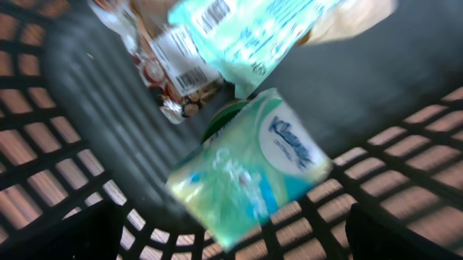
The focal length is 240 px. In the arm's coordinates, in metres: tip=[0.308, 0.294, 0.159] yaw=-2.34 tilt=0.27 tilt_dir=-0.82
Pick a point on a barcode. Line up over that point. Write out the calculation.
Barcode: at (193, 78)
Where the gripper would land: (229, 189)
Error right in the picture ≈ -0.030 m
Error up in the picture ≈ 0.057 m
Picture right, in the arm's axes = (cos(yaw), sin(yaw)) = (cos(-2.34), sin(-2.34)) = (-0.696, -0.718)
Picture up, in the arm's axes = (-sin(yaw), cos(yaw)) = (0.718, -0.696)
Move = error right * picture right + error up * picture up = -0.030 * (-0.696, -0.718) + 0.057 * (0.718, -0.696) = (0.062, -0.018) m
New position = tip + move = (0.308, 0.294) + (0.062, -0.018) = (0.370, 0.276) m
Distance to move = sqrt(0.062^2 + (-0.018)^2) = 0.065 m
Lined up already (within 0.02 m)? 0.065 >= 0.02, so no
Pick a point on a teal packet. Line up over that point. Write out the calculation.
Teal packet: at (257, 165)
Where the gripper would land: (229, 189)
Error right in the picture ≈ 0.014 m
Error up in the picture ≈ 0.013 m
Picture right, in the arm's axes = (cos(yaw), sin(yaw)) = (cos(-2.34), sin(-2.34)) = (-0.696, -0.718)
Picture up, in the arm's axes = (-sin(yaw), cos(yaw)) = (0.718, -0.696)
Move = error right * picture right + error up * picture up = 0.014 * (-0.696, -0.718) + 0.013 * (0.718, -0.696) = (0.000, -0.019) m
New position = tip + move = (0.308, 0.294) + (0.000, -0.019) = (0.308, 0.275) m
Distance to move = sqrt(0.000^2 + (-0.019)^2) = 0.019 m
Lined up already (within 0.02 m)? 0.019 < 0.02, so yes
